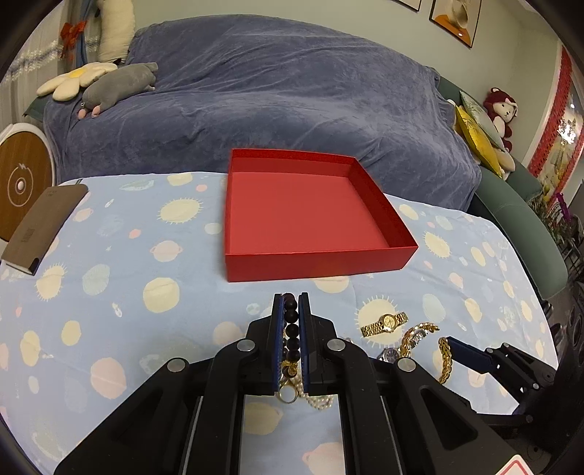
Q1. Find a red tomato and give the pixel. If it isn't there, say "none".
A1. none

Q2. Find an open red box. Give the pixel, then the depth in cm. If it isn't there, say "none".
A2. x=318, y=261, 24.4 cm

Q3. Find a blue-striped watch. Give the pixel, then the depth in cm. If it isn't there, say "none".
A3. none

Q4. How do the gold watch seen at x=385, y=323 and the spot at x=405, y=363 compare, which is closer to the camera? If it isn't there, say "none".
A4. The spot at x=405, y=363.

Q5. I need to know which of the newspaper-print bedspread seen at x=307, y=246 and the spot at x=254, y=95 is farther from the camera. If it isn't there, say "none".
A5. none

